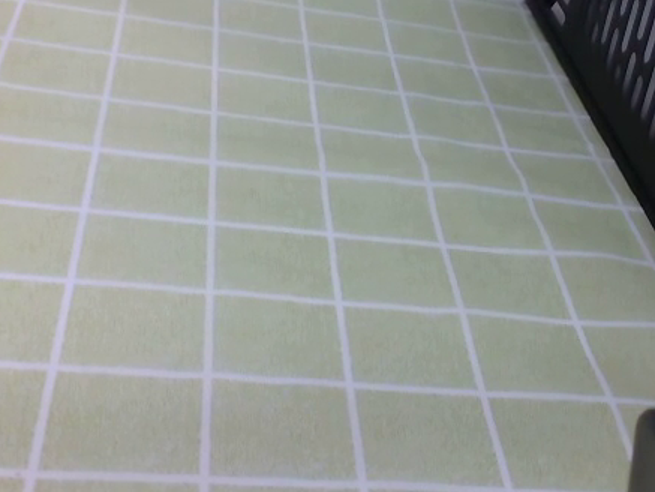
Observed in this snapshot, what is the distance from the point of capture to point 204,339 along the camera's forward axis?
0.32m

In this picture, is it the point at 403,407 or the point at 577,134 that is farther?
the point at 577,134

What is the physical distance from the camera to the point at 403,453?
296mm

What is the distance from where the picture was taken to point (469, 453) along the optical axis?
30.1cm

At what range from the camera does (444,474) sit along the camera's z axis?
29.2 centimetres

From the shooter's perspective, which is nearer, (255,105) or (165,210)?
(165,210)

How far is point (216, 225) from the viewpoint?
1.202ft

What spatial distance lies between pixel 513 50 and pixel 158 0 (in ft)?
0.70

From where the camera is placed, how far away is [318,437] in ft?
0.96

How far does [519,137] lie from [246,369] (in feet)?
0.76

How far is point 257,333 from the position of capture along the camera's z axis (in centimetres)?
32.4

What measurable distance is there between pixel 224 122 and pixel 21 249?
126 mm

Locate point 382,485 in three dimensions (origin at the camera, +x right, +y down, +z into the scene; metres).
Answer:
(0.017, 0.075, 0.285)

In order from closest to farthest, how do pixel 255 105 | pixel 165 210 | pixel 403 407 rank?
pixel 403 407 → pixel 165 210 → pixel 255 105

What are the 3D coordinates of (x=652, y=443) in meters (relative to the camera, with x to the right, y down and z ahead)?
(0.038, 0.023, 0.107)

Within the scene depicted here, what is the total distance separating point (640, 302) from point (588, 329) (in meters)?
0.04

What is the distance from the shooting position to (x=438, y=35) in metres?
0.55

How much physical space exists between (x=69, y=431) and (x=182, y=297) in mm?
69

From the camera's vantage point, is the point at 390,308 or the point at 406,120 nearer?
the point at 390,308

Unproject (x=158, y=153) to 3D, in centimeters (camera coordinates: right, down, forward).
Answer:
(-7.3, -4.0, 39.6)

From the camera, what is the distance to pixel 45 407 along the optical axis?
0.926 ft

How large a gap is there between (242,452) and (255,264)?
0.294 feet

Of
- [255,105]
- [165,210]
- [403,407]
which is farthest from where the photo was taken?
[255,105]
